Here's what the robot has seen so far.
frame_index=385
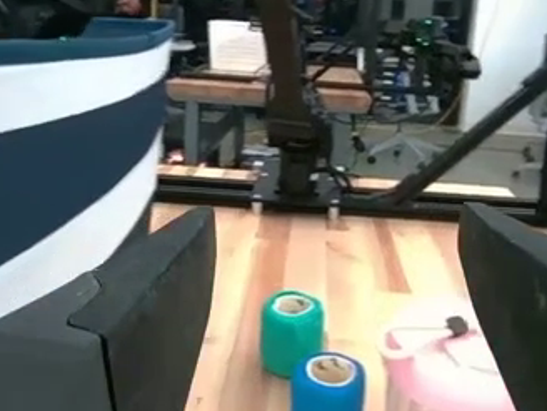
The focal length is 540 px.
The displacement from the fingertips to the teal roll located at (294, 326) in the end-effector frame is 1.1 cm to the left, 22.1 cm down and 24.1 cm forward.
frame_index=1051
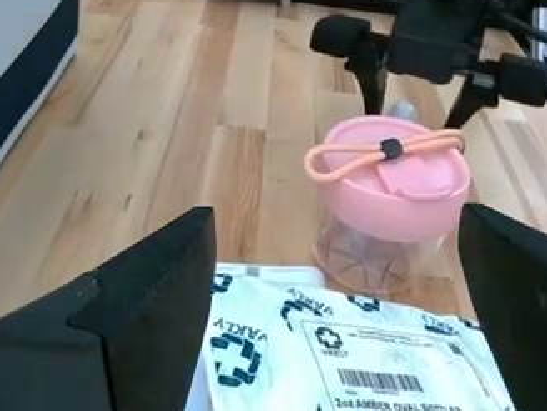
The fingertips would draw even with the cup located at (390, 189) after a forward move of 18.0 cm.
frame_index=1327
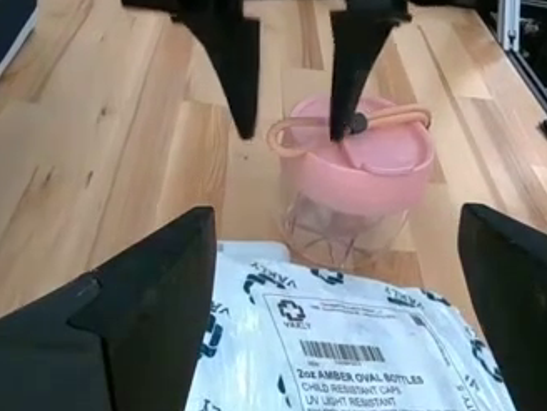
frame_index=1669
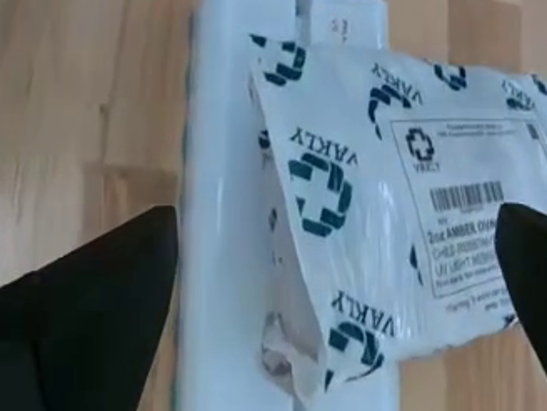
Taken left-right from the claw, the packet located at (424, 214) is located 3.3 cm to the right.
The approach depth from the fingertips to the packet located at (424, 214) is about 6.3 cm.
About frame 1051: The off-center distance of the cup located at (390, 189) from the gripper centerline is 4.4 cm to the right.
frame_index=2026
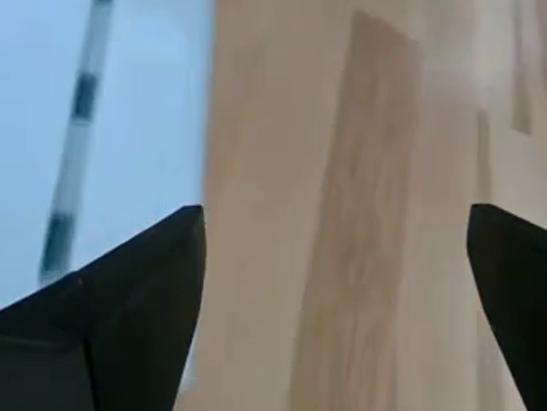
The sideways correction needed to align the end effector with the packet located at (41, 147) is 8.7 cm to the left.
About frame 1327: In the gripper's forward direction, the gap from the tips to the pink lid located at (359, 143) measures 20.1 cm.
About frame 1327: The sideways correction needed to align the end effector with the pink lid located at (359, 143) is 2.8 cm to the right.
